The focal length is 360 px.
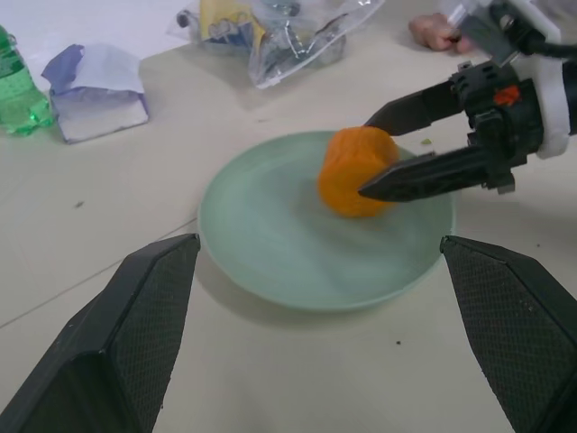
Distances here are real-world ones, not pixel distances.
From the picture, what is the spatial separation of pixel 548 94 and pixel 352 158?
115 millimetres

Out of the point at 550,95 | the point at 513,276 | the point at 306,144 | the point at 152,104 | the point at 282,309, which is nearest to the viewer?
the point at 513,276

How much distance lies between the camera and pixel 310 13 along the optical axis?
1.690ft

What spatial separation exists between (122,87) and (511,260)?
1.485ft

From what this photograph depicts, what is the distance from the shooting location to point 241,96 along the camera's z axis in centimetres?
47.8

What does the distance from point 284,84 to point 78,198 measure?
299 millimetres

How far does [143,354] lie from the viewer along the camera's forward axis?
66mm

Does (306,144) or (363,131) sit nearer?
(363,131)

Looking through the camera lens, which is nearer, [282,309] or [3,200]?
[282,309]

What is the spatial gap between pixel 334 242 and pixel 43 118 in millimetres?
429

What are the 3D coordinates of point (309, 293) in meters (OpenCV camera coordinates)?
(0.013, 0.050, 0.236)

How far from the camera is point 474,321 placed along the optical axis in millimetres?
85

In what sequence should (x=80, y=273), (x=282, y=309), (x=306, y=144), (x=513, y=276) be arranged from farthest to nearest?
(x=306, y=144)
(x=80, y=273)
(x=282, y=309)
(x=513, y=276)

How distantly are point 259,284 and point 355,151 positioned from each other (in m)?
0.12

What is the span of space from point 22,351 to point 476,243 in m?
0.28

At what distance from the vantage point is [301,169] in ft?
1.11

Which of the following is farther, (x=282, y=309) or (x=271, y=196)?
(x=271, y=196)

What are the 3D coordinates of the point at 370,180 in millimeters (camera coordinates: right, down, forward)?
(53, -24, 233)

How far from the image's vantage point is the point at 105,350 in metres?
0.06

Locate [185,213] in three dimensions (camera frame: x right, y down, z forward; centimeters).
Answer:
(-9.2, -0.4, 31.4)

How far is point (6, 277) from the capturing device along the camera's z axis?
285mm

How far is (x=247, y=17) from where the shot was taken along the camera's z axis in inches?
19.60

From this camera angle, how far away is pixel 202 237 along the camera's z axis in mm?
263
